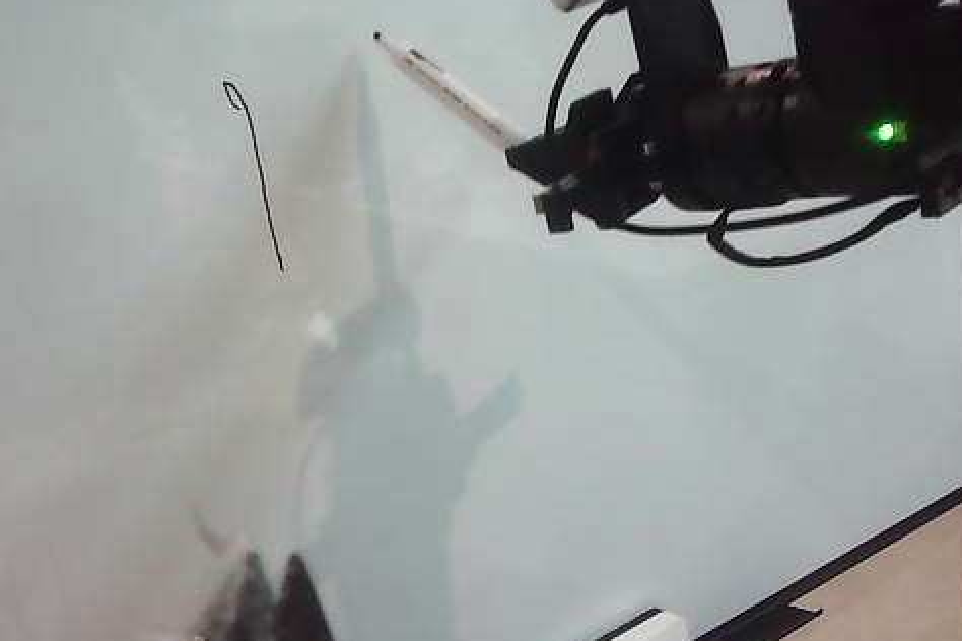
| the whiteboard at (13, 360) depth along approach from the gripper tips | 33.0 centimeters. |
| side offset from the gripper to the whiteboard | 17.9 centimeters left. |
